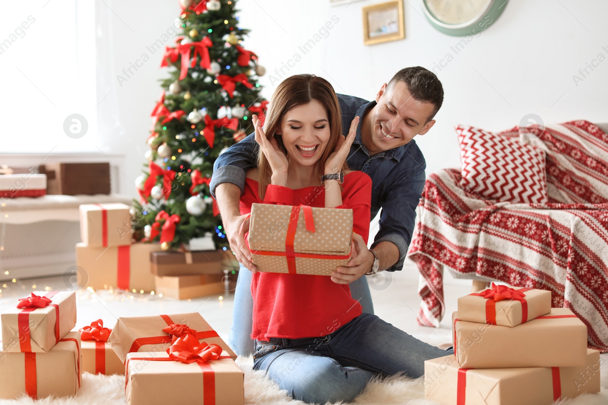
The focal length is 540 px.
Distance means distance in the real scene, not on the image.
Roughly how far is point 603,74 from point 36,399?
9.89ft

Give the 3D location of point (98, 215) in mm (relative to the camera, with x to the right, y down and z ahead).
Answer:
(-1196, 73, 3145)

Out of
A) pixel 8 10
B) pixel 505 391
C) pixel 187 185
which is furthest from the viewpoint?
pixel 8 10

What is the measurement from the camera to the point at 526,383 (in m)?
1.31

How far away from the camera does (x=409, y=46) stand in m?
3.60

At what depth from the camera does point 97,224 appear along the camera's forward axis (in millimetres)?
3131

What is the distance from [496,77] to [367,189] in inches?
82.4

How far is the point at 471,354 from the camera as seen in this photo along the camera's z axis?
51.7 inches

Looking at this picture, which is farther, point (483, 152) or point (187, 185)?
point (187, 185)

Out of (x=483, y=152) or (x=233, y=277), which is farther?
(x=233, y=277)

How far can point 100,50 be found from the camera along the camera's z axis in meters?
4.59

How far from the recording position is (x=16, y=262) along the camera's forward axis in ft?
11.9

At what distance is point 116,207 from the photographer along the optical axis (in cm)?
329

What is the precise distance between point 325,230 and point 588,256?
4.38 ft

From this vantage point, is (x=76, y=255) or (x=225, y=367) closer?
(x=225, y=367)

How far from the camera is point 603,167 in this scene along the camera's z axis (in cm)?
262

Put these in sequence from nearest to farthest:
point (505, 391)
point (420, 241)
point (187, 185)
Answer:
point (505, 391), point (420, 241), point (187, 185)

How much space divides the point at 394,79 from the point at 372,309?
75 centimetres

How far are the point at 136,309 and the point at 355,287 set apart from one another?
1440 millimetres

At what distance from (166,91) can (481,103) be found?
193cm

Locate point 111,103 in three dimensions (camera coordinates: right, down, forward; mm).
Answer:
(-1683, -864, 4715)

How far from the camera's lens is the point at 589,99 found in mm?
2965

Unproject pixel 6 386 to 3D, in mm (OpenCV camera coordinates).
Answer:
(-753, 466, 1363)
